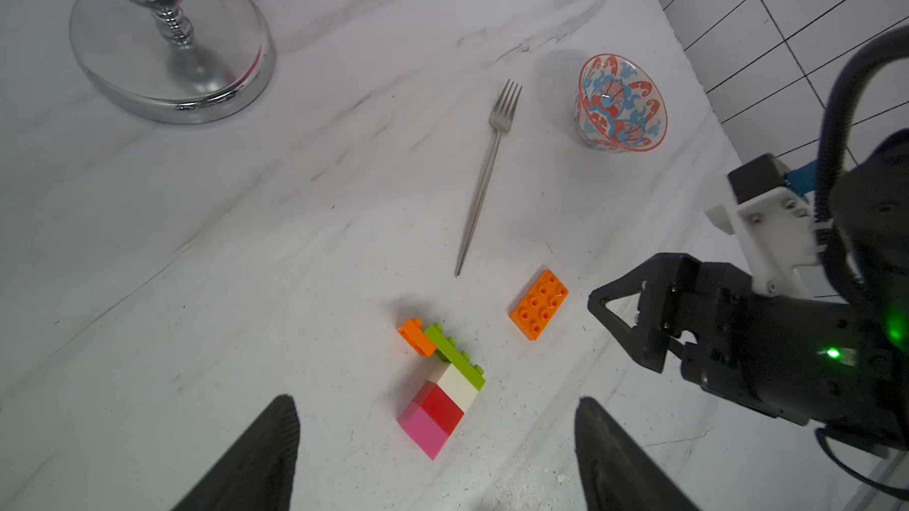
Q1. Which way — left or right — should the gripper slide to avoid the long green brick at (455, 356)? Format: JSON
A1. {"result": "left"}

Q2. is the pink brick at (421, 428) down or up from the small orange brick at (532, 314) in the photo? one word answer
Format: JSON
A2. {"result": "down"}

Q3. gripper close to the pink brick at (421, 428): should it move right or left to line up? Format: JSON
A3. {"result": "left"}

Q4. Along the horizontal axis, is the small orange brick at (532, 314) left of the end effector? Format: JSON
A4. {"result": false}

